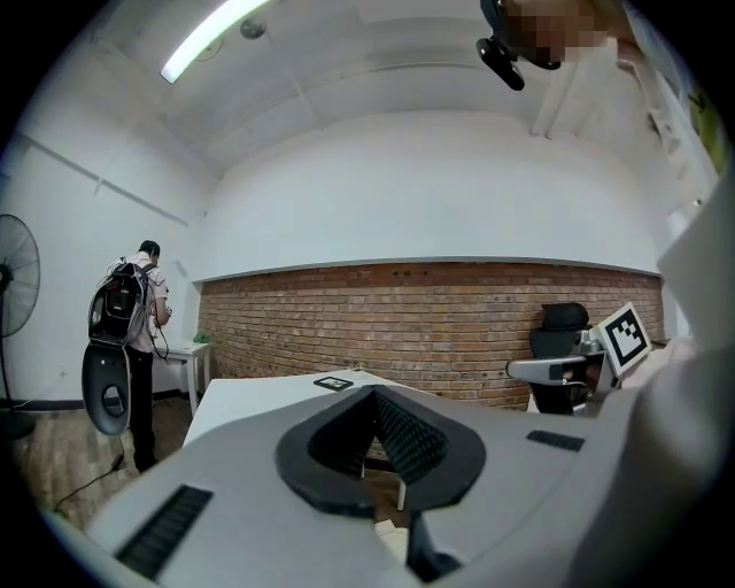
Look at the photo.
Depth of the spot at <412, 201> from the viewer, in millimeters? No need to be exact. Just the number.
1019

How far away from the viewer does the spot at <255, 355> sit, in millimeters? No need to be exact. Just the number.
1282

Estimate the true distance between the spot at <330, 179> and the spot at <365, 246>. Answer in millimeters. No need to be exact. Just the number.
710

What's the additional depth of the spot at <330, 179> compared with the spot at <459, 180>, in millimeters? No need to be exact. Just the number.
252

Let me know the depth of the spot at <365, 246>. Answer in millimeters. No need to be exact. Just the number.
1046

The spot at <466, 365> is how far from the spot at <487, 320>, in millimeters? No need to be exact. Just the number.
300

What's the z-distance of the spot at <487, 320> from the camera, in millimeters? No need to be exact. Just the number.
930

